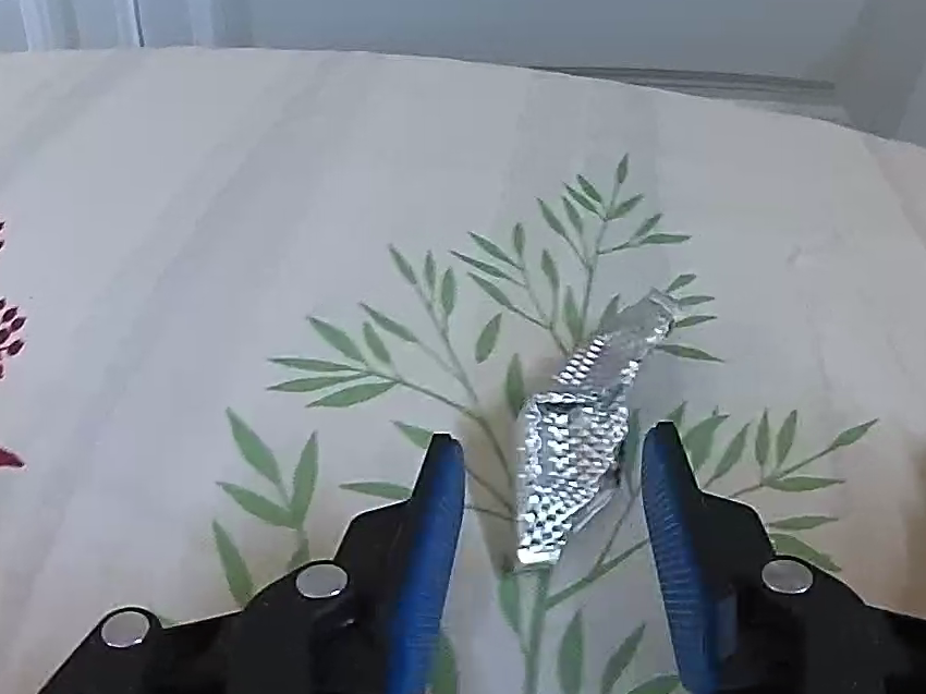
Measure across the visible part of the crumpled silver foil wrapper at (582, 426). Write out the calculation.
Actual size ≈ 2.6 cm
Edges: (524, 406), (624, 441)
Size in pixels = √((624 - 524)² + (441 - 406)²) = 106 px
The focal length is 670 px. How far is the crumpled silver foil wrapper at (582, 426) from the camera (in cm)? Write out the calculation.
Depth = focal length × actual size / size in pixels = 670 × 2.6 / 106 = 16.4 cm
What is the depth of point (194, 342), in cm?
17.6
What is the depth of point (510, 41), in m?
0.539
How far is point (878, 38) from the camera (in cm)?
62.8
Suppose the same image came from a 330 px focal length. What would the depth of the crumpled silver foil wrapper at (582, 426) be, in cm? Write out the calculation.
Depth = focal length × actual size / size in pixels = 330 × 2.6 / 106 = 8.1 cm
